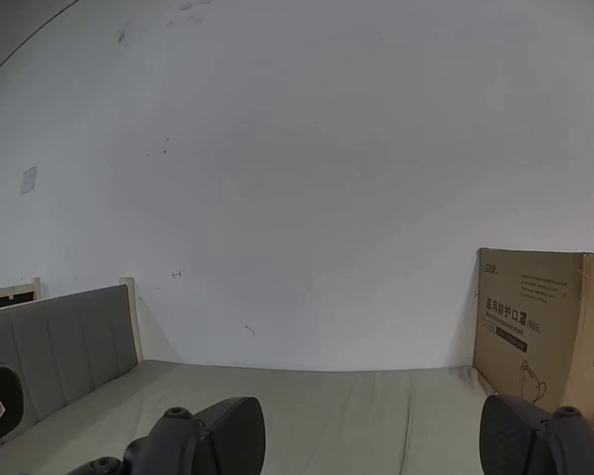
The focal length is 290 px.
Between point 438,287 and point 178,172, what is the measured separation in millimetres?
1196

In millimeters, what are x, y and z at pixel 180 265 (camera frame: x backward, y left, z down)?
(-1223, 509, 105)

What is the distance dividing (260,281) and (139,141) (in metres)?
0.92

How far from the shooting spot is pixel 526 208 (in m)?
0.96

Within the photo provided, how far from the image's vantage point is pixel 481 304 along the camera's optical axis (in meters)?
0.95

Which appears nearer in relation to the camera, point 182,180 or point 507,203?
point 507,203

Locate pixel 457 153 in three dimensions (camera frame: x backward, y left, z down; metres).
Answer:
(-1.034, -0.625, -0.363)

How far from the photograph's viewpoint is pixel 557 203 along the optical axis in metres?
0.92

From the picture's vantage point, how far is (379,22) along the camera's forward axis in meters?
1.12

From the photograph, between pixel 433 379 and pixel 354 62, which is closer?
pixel 433 379

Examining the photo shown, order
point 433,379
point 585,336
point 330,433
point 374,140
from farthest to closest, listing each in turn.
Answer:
point 374,140
point 433,379
point 330,433
point 585,336

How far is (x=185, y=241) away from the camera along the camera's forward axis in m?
1.22

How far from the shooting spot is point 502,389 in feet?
2.28

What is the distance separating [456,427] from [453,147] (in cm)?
102.2

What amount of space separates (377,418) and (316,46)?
146.3cm

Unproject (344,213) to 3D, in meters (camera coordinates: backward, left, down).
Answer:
(-1.109, -0.179, -0.093)

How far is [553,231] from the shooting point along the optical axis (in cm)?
92.4

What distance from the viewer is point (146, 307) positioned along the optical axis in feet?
4.11

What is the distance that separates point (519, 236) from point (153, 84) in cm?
186.3

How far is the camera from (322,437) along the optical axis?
63.3 centimetres

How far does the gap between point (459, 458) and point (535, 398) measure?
281 mm

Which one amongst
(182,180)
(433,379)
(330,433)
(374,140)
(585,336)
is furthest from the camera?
(182,180)

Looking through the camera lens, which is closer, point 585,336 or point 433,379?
point 585,336
